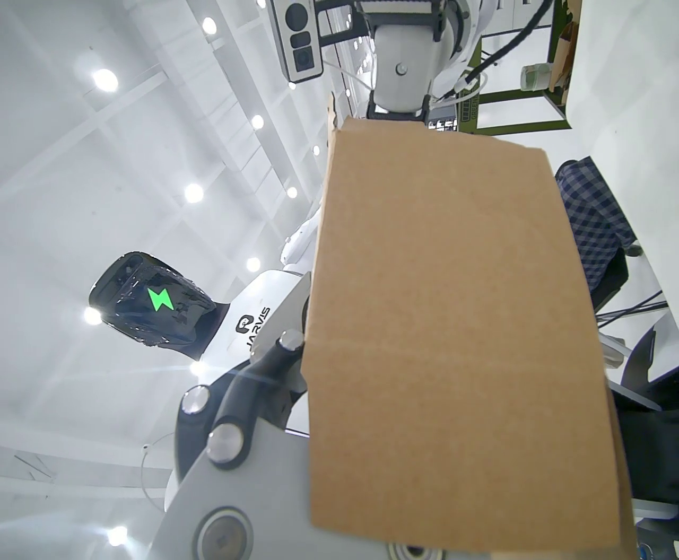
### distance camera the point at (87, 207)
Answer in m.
2.58

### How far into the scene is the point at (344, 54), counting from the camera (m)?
5.13

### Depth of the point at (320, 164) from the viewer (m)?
5.39

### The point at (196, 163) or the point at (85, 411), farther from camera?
point at (196, 163)

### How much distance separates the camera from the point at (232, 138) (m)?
3.76

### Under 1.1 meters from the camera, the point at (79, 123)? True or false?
False.

